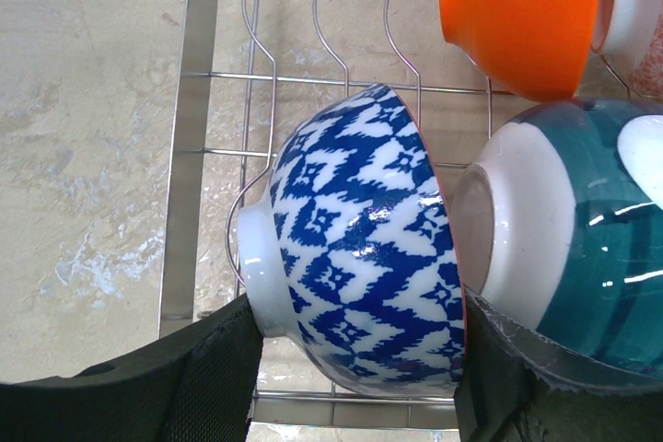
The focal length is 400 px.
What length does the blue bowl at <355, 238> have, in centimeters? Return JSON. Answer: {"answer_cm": 8.2}
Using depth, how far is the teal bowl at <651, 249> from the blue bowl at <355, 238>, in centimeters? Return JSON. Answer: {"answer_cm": 7.9}
